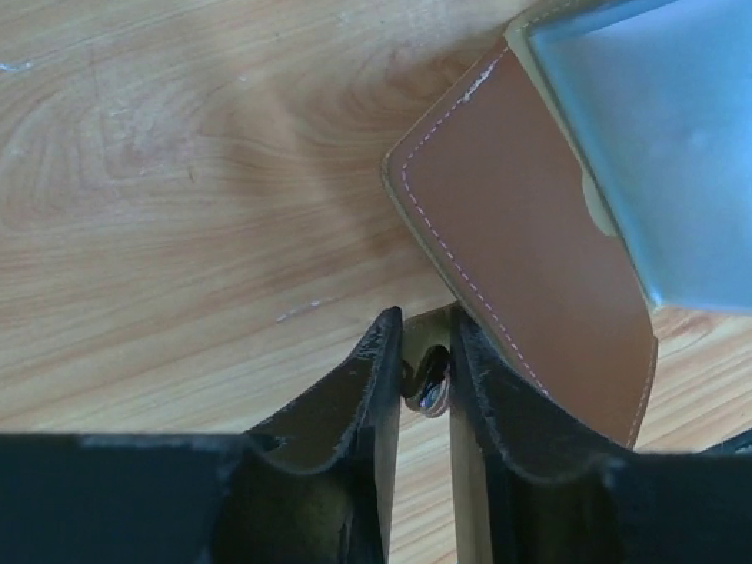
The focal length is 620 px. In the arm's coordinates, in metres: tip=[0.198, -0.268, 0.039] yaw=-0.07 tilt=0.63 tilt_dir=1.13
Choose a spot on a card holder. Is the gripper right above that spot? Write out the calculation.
Card holder: pixel (493, 193)
Going straight down, the gripper lands at: (398, 281)
Offset right in the image ~ 0.014 m
Offset up in the image ~ 0.034 m
Image right, in the arm's axes = (cos(yaw), sin(yaw)) = (cos(-0.07), sin(-0.07)) = (0.998, -0.070)
Image up, in the arm's axes = (-sin(yaw), cos(yaw)) = (0.070, 0.998)
Move = offset right * image right + offset up * image up = 0.014 * (0.998, -0.070) + 0.034 * (0.070, 0.998) = (0.016, 0.033) m
Target = tip + move = (0.198, -0.268) + (0.016, 0.033) = (0.214, -0.235) m
Distance to move = sqrt(0.016**2 + 0.033**2) = 0.037 m
Lined up (within 0.02 m)? 0.037 >= 0.02, so no
